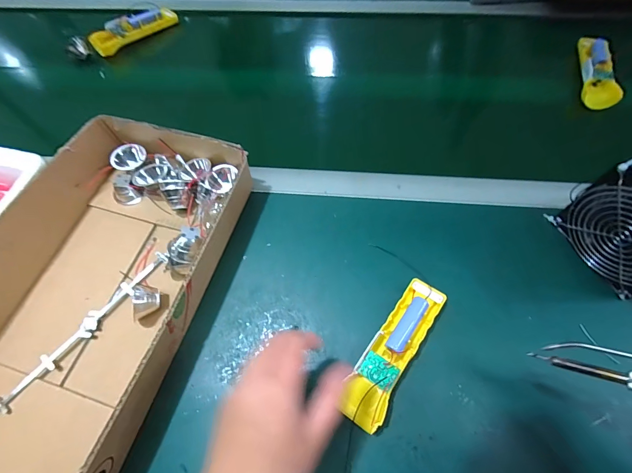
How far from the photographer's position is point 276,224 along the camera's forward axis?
1.400ft

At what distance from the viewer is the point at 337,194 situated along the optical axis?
444mm

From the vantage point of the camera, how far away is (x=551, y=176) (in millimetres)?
709

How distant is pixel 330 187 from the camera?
449 mm

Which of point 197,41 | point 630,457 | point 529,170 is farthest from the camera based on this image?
point 197,41

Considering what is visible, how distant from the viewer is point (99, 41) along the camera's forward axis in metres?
0.625

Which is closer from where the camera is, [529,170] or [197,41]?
[529,170]

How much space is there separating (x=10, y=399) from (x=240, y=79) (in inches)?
41.69

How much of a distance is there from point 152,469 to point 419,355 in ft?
0.960

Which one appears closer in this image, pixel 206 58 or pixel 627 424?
pixel 627 424

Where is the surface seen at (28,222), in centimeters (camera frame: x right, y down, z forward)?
(-33.7, -1.6, 39.9)

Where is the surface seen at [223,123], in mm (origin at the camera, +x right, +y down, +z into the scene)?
(-333, -411, 1200)

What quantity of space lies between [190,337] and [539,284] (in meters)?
0.419

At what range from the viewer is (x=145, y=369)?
0.997 ft

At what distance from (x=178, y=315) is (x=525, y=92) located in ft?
2.814

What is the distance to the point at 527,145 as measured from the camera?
29.60 inches

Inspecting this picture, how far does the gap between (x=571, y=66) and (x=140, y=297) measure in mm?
826

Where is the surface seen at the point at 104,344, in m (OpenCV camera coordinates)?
(-0.240, 0.125, 0.375)

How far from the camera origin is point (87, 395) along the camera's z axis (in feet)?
1.136

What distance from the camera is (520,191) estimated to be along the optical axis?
0.431 metres

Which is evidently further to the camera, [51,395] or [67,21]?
[67,21]

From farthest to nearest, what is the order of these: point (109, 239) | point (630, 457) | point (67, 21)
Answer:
point (67, 21)
point (109, 239)
point (630, 457)

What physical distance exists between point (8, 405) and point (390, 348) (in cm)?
39.8
